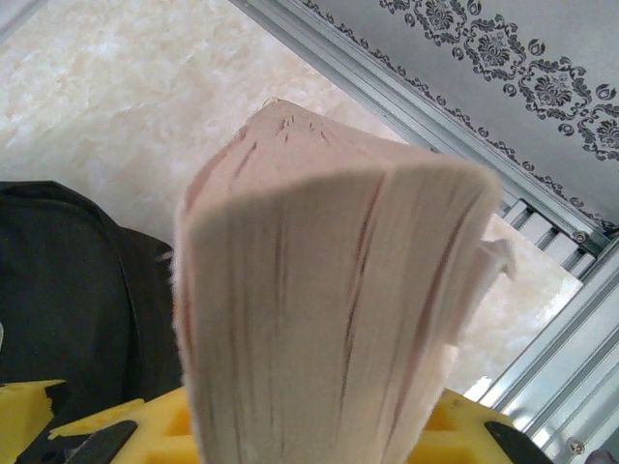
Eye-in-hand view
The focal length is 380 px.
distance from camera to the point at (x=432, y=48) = 38 cm
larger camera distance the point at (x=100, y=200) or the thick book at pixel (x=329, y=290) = The point at (x=100, y=200)
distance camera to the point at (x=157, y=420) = 6 cm
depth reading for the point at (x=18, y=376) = 28 cm
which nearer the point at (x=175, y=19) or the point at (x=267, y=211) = The point at (x=267, y=211)
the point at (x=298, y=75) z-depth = 43 cm
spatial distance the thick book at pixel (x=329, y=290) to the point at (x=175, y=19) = 53 cm
